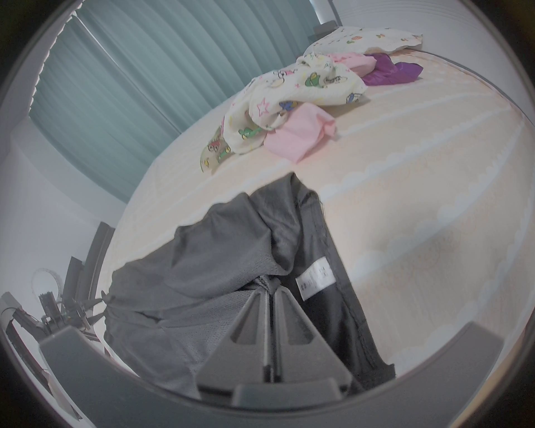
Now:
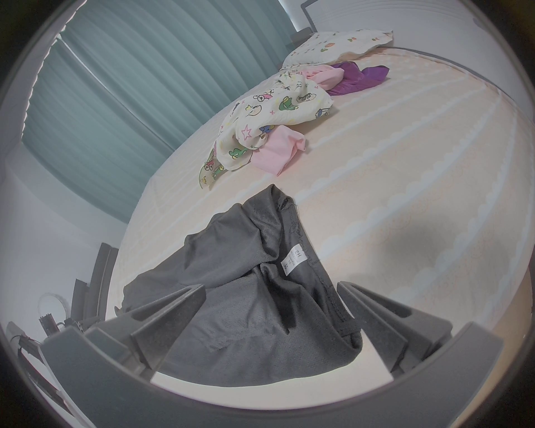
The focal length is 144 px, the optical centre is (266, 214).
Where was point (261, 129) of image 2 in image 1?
[281, 105]
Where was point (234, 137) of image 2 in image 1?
[246, 113]
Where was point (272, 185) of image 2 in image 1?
[292, 174]
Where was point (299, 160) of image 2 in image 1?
[325, 147]
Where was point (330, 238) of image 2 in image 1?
[367, 254]
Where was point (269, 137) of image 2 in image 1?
[290, 116]
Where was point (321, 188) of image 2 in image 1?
[356, 185]
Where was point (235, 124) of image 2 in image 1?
[250, 97]
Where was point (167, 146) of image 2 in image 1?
[175, 129]
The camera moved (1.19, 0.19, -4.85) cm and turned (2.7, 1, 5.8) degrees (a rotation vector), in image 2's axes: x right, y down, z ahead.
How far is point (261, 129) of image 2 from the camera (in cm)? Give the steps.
Same point in image 1: (281, 105)
Lens distortion: too large to triangulate
Estimated depth ≈ 22.0 cm
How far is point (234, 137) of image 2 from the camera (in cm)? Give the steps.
Same point in image 1: (246, 113)
Lens distortion: too large to triangulate
Estimated depth ≈ 25.4 cm
